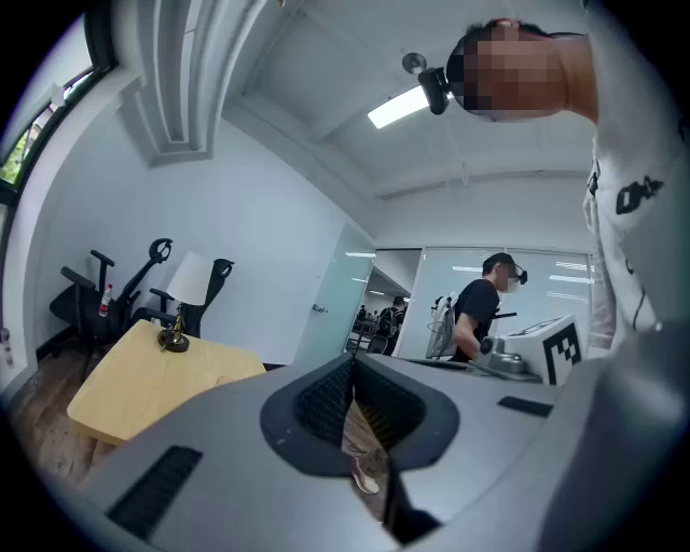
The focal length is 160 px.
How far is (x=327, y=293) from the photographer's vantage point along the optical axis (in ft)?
7.452

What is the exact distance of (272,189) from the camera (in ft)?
5.427

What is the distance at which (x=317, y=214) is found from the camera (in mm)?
2082

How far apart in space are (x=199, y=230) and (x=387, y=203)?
307.5 centimetres

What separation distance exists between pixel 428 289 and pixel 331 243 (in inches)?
57.29

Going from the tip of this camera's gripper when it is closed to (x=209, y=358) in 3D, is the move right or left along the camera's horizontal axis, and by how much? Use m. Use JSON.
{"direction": "left", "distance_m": 0.571}

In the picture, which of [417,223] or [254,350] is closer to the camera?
[254,350]

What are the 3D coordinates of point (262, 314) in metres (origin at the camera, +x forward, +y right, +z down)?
(1.678, -0.951, 0.447)

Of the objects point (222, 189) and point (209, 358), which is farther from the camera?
point (222, 189)

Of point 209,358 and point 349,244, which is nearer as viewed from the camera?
point 209,358

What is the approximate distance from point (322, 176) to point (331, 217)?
671 mm

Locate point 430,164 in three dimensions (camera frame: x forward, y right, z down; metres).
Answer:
(1.998, 1.242, -1.646)

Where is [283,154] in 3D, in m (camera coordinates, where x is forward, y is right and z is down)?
(1.736, -0.827, -1.546)

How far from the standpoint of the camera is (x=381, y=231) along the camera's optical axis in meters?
2.931

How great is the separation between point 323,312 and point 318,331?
11.21 inches

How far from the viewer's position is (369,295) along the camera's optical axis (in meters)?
4.027

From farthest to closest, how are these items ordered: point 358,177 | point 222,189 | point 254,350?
point 358,177 > point 254,350 > point 222,189

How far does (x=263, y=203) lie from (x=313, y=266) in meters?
0.975

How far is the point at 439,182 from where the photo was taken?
7.242 ft

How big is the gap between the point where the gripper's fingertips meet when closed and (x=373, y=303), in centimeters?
408.8

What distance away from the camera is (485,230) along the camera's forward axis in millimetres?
1697

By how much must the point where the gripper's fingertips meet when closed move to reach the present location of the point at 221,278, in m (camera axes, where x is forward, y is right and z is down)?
(1.005, -1.015, -0.020)

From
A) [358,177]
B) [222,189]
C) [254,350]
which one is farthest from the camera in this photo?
[358,177]

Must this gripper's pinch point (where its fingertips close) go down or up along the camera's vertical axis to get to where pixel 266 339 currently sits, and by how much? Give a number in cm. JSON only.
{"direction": "down", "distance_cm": 70.3}

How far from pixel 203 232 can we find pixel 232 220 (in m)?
0.311

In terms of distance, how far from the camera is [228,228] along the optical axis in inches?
54.57

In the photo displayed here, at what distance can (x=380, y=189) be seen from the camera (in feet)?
8.898
